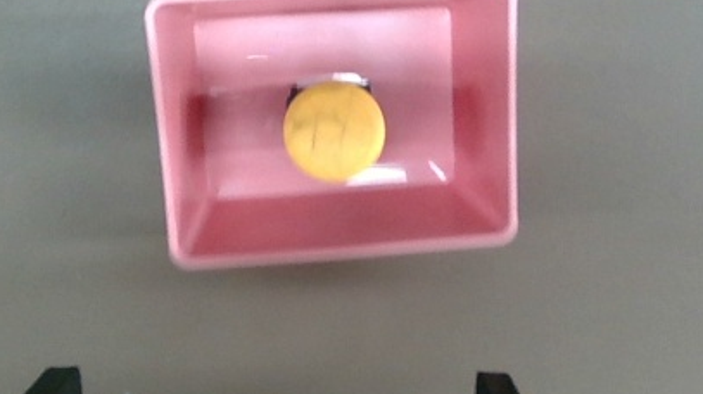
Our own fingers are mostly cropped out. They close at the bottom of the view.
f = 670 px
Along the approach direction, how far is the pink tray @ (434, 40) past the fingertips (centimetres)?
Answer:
17.7 centimetres
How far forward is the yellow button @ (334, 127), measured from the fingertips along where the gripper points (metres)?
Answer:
0.093 metres
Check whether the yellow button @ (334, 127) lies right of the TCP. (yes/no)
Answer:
yes
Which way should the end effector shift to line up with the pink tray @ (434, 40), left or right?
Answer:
right
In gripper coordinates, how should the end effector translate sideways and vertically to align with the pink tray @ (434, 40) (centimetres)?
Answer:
6.4 centimetres to the right, then 9.2 centimetres up
